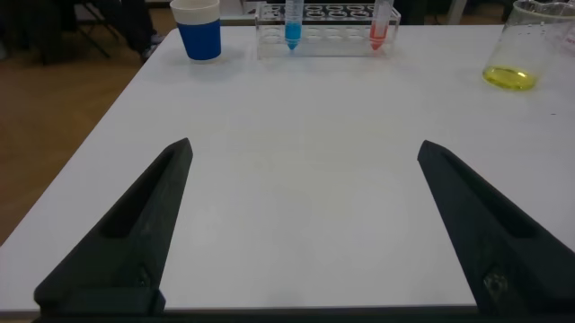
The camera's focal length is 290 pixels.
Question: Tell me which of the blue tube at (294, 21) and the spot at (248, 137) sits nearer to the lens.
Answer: the spot at (248, 137)

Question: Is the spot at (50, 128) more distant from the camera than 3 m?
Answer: no

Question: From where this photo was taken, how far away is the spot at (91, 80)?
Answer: about 1.941 m

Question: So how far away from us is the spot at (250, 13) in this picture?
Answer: about 2.065 m

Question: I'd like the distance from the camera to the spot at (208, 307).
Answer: about 0.211 m

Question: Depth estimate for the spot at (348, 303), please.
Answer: about 0.212 m

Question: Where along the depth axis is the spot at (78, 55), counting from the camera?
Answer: about 2.244 m

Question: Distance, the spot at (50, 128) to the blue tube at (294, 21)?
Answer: about 1.678 m

